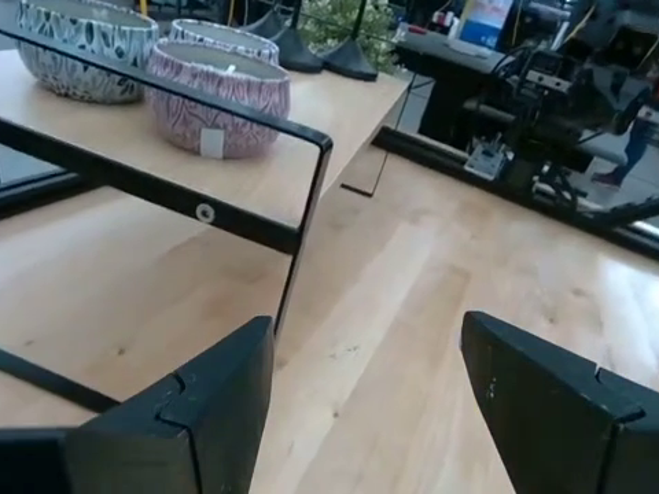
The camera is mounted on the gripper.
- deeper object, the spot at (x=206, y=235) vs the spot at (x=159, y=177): spot at (x=206, y=235)
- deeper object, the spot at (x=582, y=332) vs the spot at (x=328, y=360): spot at (x=582, y=332)
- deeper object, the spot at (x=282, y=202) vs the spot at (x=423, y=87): spot at (x=423, y=87)
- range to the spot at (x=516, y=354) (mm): 81
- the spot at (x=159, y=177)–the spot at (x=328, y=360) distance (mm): 196
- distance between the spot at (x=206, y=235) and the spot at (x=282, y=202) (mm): 252
